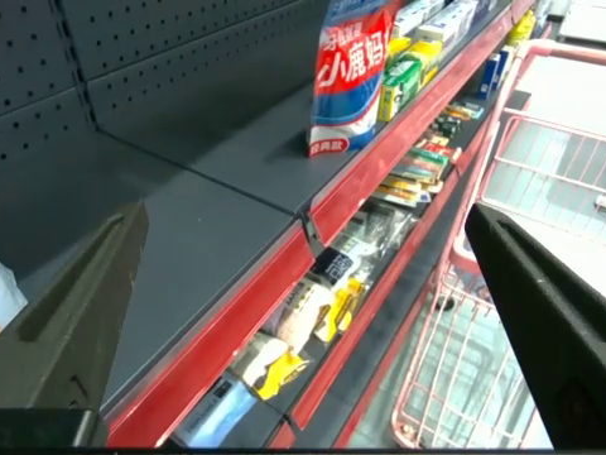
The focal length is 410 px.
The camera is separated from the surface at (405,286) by 1380 mm.
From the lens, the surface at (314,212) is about 391 mm away.
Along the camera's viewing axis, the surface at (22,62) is 419 mm out.
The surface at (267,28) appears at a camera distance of 751 mm.
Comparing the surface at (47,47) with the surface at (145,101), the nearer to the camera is the surface at (47,47).
